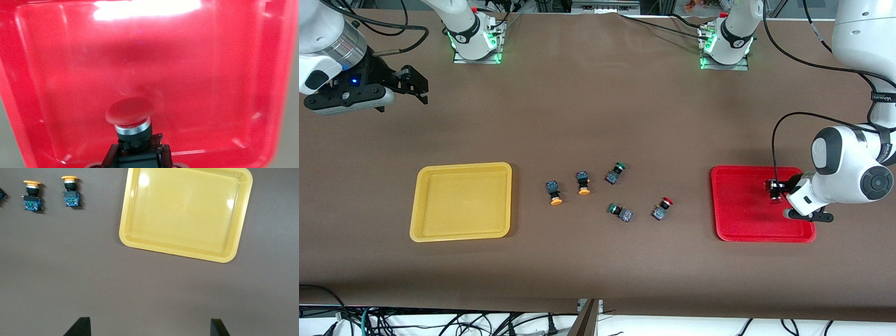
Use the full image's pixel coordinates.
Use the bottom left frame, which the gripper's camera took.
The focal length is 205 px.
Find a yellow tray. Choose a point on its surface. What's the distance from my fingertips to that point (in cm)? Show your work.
Where the fingertips would meet: pixel (152, 323), depth: about 16.4 cm
Yellow tray: pixel (186, 206), depth: about 57.7 cm
Forward = object depth - fingertip depth = 57.7 - 16.4 = 41.3 cm
Right of the fingertips: about 6.7 cm
Down from the fingertips: about -17.9 cm
Distance = sqrt(forward^2 + right^2 + down^2) = sqrt(41.3^2 + 6.7^2 + (-17.9)^2) = 45.5 cm
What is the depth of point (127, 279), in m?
0.605
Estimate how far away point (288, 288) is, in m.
0.619
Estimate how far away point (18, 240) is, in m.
0.583
